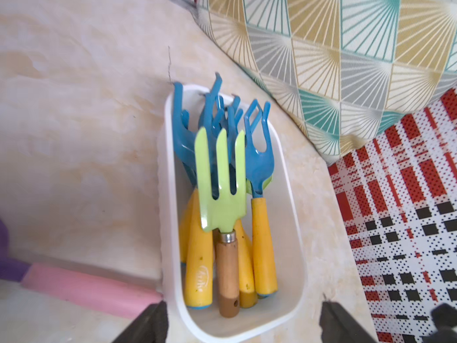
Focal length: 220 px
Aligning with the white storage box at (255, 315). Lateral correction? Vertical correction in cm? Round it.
Right 1 cm, down 13 cm.
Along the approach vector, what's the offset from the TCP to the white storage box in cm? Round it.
9 cm.
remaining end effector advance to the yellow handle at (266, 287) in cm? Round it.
11 cm.
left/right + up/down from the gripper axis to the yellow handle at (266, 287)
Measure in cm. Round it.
Right 3 cm, down 11 cm.
